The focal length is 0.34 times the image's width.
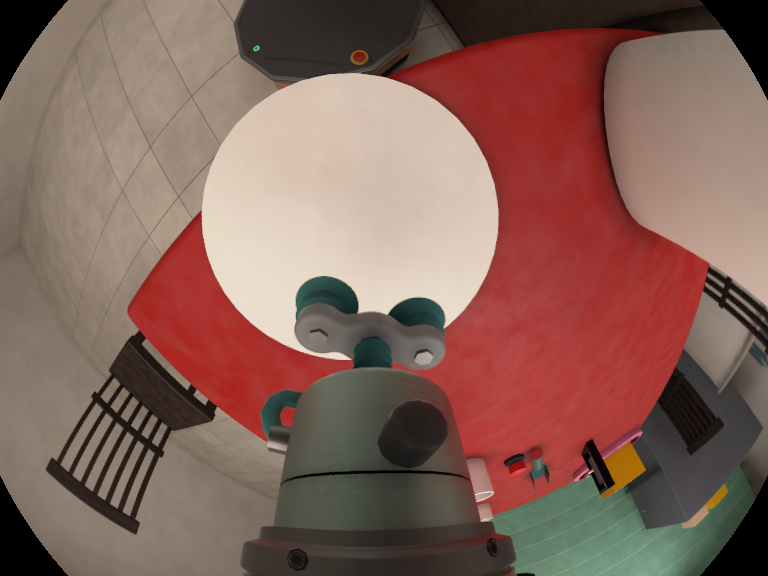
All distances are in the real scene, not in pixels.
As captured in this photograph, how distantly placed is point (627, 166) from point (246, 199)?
1.189 feet

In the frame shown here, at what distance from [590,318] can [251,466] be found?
3208 mm

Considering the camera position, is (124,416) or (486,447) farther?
(124,416)

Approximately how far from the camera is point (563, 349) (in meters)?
0.308

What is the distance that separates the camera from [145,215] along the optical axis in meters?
0.858

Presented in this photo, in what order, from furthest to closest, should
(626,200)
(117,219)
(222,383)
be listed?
1. (117,219)
2. (222,383)
3. (626,200)

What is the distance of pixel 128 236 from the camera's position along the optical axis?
892mm

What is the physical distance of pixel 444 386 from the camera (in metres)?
0.322

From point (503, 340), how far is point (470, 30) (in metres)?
0.887

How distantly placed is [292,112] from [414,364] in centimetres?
19.0

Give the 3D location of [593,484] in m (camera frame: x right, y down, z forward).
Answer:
(2.105, 1.974, 1.416)

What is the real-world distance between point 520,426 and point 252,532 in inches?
158.83

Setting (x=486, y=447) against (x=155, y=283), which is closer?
(x=155, y=283)

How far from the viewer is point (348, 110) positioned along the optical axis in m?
0.155

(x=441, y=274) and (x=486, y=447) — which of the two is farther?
(x=486, y=447)

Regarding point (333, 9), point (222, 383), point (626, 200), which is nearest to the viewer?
point (626, 200)

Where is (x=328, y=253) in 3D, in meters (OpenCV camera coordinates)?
(-0.046, -0.028, 0.208)

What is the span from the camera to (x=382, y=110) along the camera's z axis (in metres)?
0.157

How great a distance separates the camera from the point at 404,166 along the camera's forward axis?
0.177 m

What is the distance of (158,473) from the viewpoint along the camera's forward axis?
1.543m

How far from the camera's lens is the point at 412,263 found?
0.216 metres

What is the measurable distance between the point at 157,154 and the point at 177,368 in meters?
1.105

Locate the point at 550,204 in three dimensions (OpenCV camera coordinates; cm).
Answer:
(16.5, -8.3, 20.9)
